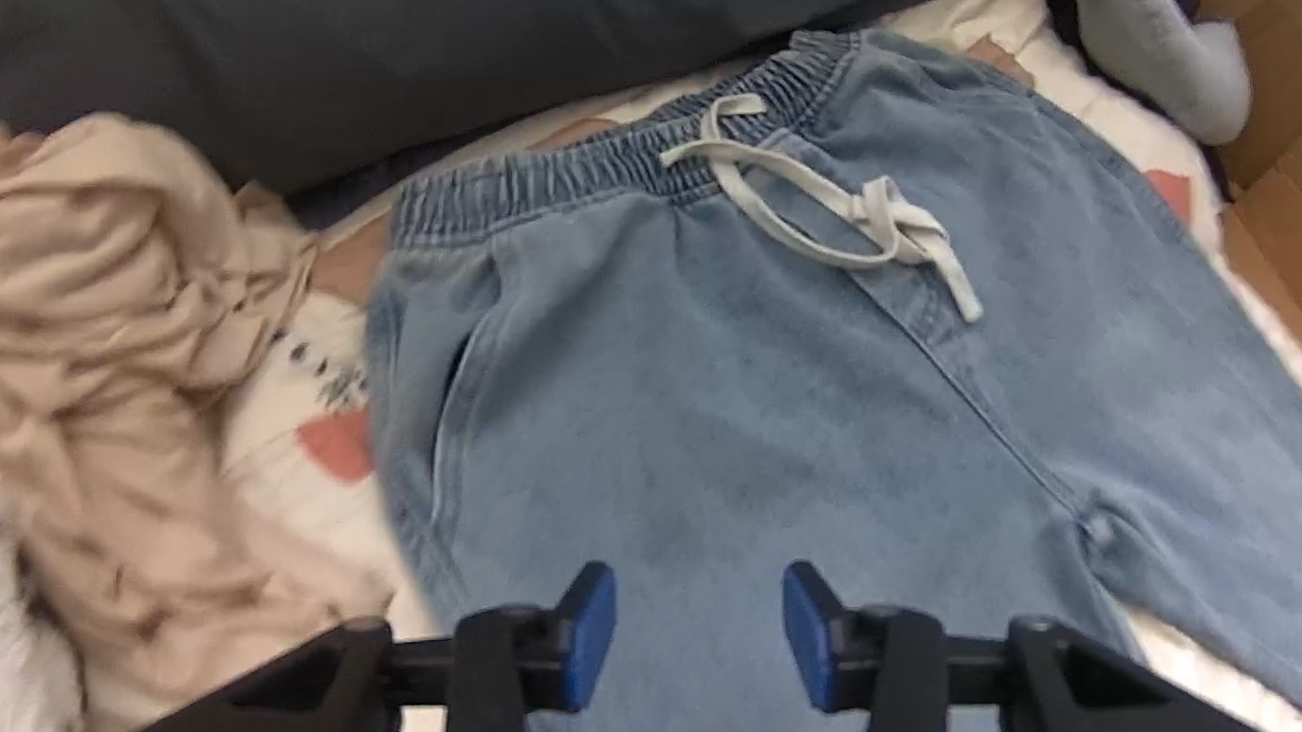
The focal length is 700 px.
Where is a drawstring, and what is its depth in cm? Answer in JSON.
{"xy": [905, 234], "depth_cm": 32.9}
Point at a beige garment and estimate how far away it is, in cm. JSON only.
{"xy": [115, 290], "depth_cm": 19.4}
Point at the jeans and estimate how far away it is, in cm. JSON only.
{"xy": [610, 367], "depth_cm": 28.7}
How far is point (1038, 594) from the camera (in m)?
0.279
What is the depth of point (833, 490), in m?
0.277
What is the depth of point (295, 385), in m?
0.269
